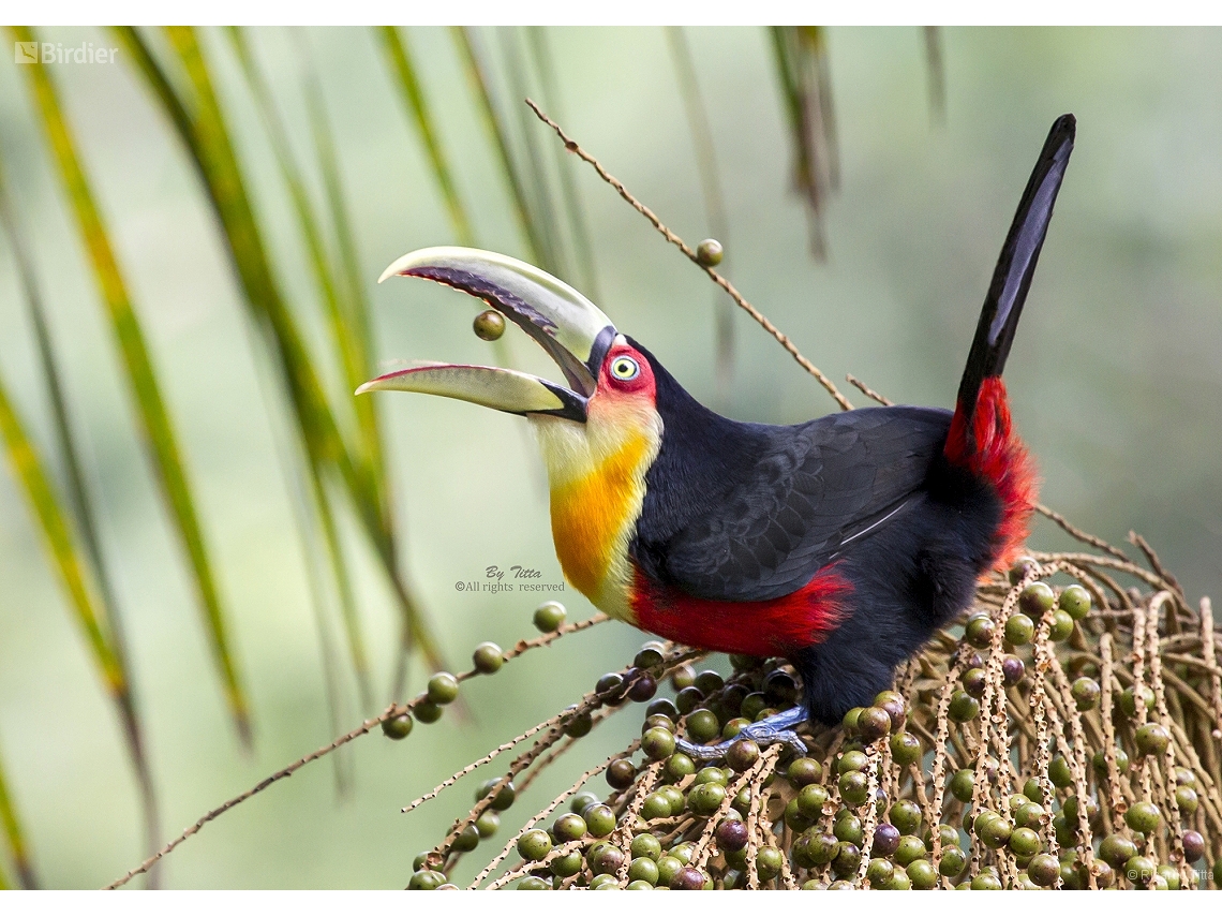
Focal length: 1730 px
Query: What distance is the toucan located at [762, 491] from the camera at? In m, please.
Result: 0.714 m.
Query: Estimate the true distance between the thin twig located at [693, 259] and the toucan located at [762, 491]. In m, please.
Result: 0.104 m.
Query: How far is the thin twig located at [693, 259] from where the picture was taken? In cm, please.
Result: 73.3 cm.
